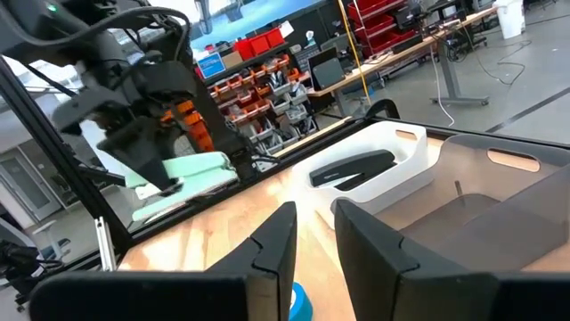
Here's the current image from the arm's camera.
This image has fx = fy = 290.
If someone wants to set a spoon beside the black stapler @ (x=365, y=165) on the side opposite the gripper, which side, right or left, in the camera's view should they use? right
If depth keying removed only the more distant of the blue tape and the black stapler, would the black stapler stay in the picture? no
Which direction, right or left, do you sweep the black stapler to get it closer to the gripper, as the camera sees it? left
If the black stapler were perfectly sharp in this shot, would any blur on the blue tape come from it being in front of the focus or behind the focus? in front of the focus
